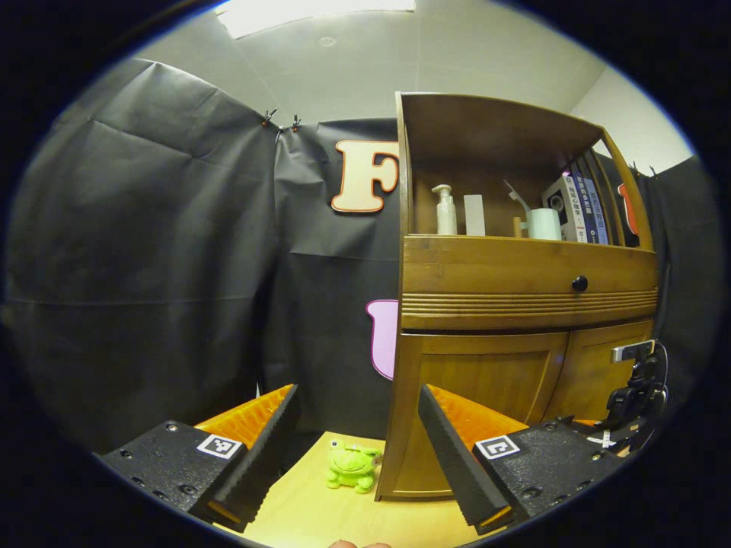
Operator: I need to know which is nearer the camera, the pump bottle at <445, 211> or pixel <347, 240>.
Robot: the pump bottle at <445, 211>
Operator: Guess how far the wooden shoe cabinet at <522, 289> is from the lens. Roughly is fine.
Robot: 0.31m
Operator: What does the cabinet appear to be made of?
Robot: Brown varnished wood
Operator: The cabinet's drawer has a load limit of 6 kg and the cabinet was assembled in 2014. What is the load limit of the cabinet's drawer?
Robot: The drawer's load limit is 6 kg.
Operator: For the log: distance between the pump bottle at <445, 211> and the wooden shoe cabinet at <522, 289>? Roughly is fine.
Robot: 0.35m
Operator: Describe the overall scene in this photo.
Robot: A robot gripper with black and orange jaws faces a wooden cabinet whose open shelf holds a pump bottle, a pale cup, books and a few other items. A bright green frog figure sits on a light wooden surface beside the cabinet. Black sheeting with large decorative letters hangs behind.
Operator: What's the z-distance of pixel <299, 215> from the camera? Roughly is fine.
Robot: 0.78m
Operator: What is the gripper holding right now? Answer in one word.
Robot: Nothing
